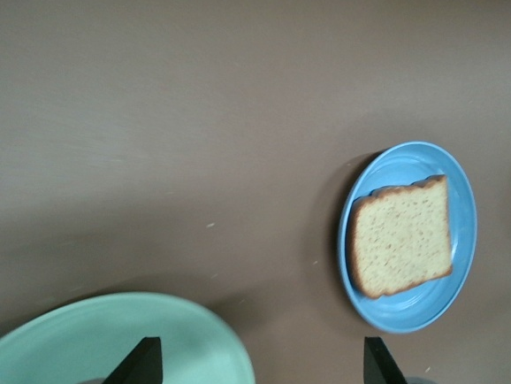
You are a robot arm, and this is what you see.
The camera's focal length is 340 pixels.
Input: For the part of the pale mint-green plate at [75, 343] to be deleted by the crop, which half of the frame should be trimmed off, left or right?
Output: Left
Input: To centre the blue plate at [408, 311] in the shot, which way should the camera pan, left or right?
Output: Right
